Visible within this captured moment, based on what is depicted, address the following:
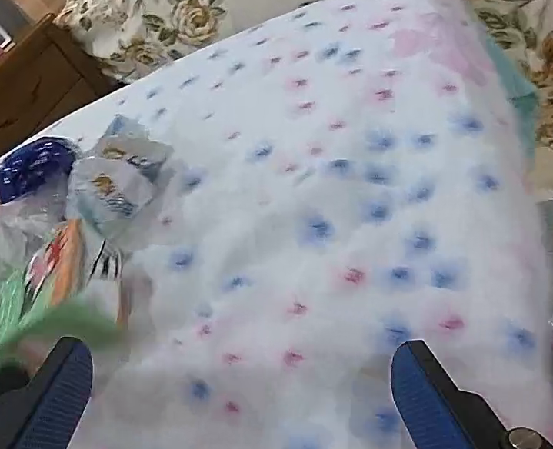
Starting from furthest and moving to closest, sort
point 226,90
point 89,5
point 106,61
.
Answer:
point 106,61 > point 89,5 > point 226,90

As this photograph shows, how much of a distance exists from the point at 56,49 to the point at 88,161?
1.262 meters

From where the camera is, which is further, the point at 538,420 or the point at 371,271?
the point at 371,271

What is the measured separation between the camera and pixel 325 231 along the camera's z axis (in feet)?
0.579

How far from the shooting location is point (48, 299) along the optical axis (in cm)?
18.8

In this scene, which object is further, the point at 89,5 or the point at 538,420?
the point at 89,5

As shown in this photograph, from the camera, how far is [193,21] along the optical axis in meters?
1.018

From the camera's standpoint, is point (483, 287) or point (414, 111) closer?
point (483, 287)

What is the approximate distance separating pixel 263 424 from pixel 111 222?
0.140 m

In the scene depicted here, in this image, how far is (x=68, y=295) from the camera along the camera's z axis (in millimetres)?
186

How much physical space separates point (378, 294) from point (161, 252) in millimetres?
111

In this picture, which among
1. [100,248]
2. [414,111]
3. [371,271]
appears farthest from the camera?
[100,248]

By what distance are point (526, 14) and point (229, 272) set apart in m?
0.652

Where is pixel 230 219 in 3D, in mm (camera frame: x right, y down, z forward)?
(-20, -2, 208)

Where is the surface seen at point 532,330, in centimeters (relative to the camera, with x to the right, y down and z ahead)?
(7.5, 3.1, 12.1)

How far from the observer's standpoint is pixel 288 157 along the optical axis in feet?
0.705

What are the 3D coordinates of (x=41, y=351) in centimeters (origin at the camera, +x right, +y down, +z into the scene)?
(-10.6, 5.9, 19.1)

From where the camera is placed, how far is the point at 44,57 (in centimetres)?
121.5

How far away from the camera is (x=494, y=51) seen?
34.6cm

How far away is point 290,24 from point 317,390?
0.822ft

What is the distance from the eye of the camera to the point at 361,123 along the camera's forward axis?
0.202m

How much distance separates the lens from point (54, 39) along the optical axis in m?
1.223

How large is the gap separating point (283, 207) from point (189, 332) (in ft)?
0.209
